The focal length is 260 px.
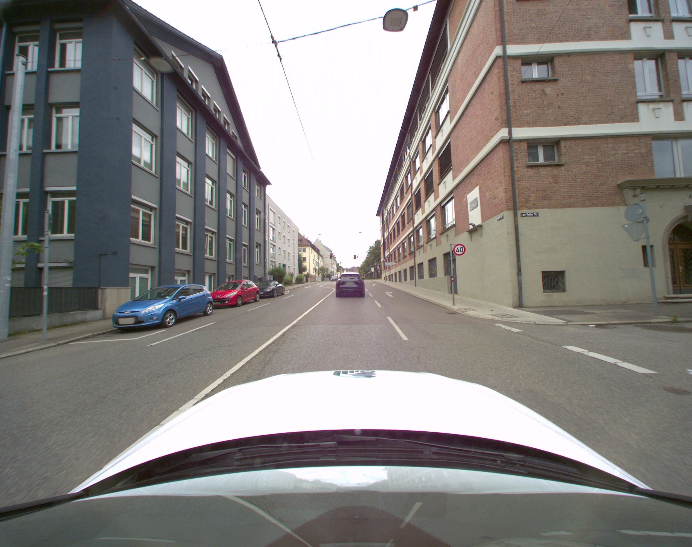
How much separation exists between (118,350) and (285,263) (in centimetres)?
4333

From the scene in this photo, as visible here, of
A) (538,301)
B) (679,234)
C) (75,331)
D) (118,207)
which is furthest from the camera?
(679,234)

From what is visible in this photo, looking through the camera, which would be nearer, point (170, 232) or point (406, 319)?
point (406, 319)

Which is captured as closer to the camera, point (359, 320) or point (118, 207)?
point (359, 320)

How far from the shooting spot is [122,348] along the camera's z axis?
6.26m

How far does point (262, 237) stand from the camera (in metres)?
30.0

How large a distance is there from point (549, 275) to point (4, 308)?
1866 cm

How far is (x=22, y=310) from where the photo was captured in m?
8.26

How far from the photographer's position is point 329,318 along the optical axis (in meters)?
8.99

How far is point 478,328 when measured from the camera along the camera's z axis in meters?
7.25

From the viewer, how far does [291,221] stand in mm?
54511

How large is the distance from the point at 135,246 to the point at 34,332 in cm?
522

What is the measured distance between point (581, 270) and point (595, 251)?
0.97 m

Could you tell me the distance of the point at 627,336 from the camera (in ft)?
18.9

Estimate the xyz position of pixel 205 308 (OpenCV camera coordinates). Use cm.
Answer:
(-625, 153, 1110)

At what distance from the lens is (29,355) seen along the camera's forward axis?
20.2 ft

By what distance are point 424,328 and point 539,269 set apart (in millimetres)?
6910

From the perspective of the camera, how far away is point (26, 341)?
23.8 feet

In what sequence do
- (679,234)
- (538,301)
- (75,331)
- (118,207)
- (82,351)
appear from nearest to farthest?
(82,351) → (75,331) → (538,301) → (118,207) → (679,234)

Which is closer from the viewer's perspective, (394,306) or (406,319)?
(406,319)

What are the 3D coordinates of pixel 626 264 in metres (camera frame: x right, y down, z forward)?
(11.35, -0.32, 10.66)

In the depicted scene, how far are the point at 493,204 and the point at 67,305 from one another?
17.7 metres

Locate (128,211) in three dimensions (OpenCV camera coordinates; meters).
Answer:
(-10.23, -2.72, 11.90)
